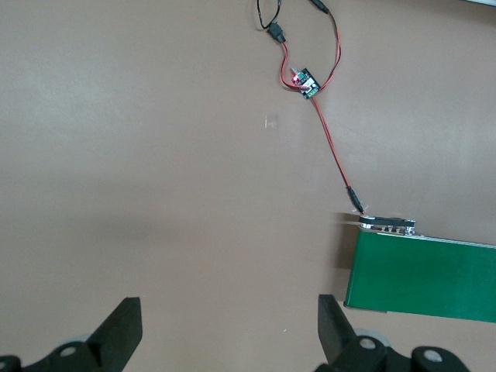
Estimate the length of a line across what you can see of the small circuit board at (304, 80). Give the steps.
True size: about 5.6 cm
Opposite edges: (297, 70), (314, 94)
Size in the image = sqrt((314 - 297)^2 + (94 - 70)^2) = 29 px
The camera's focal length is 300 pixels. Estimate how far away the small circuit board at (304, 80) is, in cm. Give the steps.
Depth = focal length * true size / size in the image = 300 * 5.6 / 29 = 57.9 cm
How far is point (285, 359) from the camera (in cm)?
65.2
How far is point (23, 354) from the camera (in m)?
0.619
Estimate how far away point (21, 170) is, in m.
0.571
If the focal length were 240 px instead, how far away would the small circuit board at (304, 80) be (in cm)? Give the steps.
Depth = focal length * true size / size in the image = 240 * 5.6 / 29 = 46.3 cm
